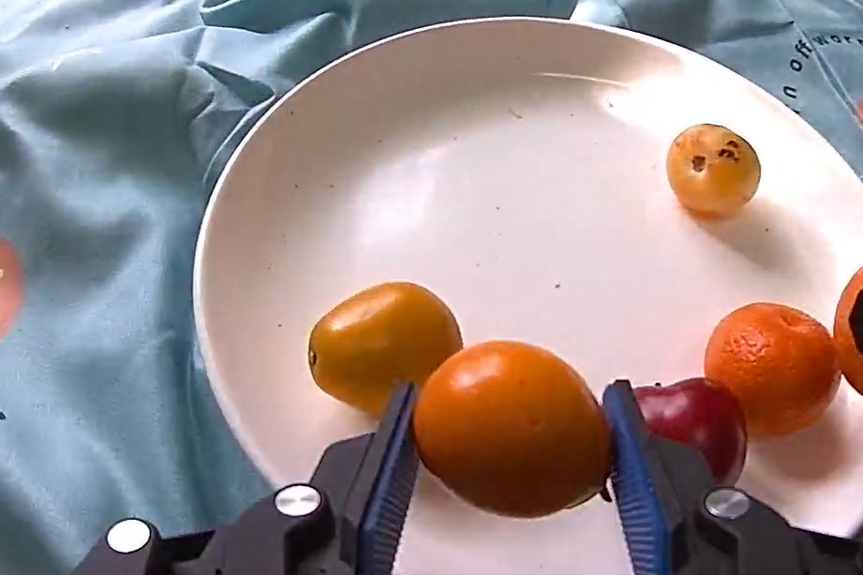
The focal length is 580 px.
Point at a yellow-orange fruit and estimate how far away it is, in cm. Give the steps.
Location: (384, 346)
Edge pixels: (319, 388), (443, 301)
Span in pixels = sqrt((443 - 319)^2 + (388 - 301)^2) = 151 px
True span ≈ 4.1 cm
Distance = focal length * true span / span in pixels = 580 * 4.1 / 151 = 15.7 cm
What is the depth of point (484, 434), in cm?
10.2
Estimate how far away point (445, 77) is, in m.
0.248
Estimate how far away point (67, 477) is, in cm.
11.3
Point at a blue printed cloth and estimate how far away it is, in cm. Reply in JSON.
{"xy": [42, 103], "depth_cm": 19.5}
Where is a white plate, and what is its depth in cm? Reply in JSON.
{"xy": [473, 103], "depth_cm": 25.0}
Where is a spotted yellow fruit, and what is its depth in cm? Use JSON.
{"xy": [712, 169], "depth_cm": 21.1}
